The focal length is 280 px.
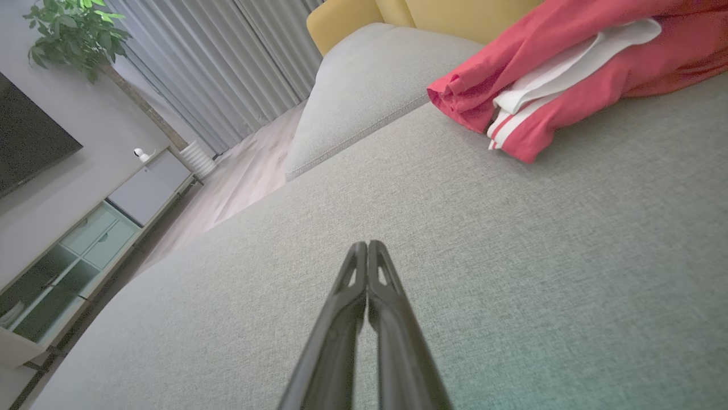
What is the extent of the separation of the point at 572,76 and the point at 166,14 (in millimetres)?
4176

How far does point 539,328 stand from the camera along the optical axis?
14.0cm

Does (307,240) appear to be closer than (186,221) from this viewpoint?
Yes

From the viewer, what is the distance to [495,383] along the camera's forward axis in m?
0.135

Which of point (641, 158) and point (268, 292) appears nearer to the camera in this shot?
point (641, 158)

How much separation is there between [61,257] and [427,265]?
2.379 metres

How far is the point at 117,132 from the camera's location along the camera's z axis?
2.544 meters

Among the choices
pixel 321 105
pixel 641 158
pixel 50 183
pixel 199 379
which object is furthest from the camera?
pixel 50 183

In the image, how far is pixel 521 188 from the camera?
198mm

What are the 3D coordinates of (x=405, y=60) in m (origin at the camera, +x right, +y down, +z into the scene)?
(0.101, -0.418, 0.696)

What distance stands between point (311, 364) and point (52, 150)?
3.030 metres

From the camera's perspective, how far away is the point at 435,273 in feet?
0.612

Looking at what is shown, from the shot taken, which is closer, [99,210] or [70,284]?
[70,284]

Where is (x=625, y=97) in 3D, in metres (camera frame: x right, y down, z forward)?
(0.202, -0.100, 0.207)

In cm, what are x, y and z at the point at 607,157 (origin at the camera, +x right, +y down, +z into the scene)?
(16.1, -4.6, 18.0)

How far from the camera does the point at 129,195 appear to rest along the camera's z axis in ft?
7.056

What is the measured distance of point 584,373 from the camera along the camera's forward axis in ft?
0.398

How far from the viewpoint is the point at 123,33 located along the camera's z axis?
8.094 ft

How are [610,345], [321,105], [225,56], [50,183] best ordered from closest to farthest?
[610,345] → [321,105] → [50,183] → [225,56]

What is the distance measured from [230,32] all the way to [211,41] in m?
0.246

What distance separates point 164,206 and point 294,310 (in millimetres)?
2785

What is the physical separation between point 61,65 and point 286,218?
3.495 metres

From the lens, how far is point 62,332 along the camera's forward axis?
5.029ft
